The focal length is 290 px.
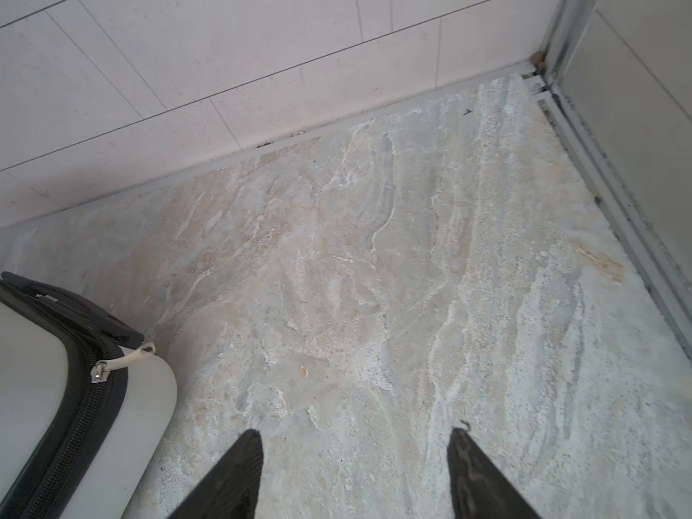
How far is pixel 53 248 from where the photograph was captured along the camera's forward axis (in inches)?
18.14

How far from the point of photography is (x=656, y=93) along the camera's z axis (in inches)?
12.04

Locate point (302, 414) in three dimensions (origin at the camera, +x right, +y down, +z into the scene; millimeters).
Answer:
(-45, 147, 287)

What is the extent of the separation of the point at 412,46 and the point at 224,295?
0.384 metres

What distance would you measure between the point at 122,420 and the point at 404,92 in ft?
1.627

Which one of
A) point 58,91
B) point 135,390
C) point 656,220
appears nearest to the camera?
point 135,390

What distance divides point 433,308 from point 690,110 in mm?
288

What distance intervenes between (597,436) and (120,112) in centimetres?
62.7

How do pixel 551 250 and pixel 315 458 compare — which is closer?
pixel 315 458

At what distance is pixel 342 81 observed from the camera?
1.376 ft

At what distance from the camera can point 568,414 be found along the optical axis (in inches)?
9.59

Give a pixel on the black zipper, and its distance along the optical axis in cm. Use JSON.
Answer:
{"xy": [77, 427], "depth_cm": 20.3}

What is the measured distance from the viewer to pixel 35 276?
1.459 ft

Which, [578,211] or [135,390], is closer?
[135,390]

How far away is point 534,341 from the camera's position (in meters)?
0.272

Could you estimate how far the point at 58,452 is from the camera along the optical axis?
0.645ft

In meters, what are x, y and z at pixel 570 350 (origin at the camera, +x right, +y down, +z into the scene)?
(0.207, 0.079, 0.263)

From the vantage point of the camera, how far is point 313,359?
30.7 cm
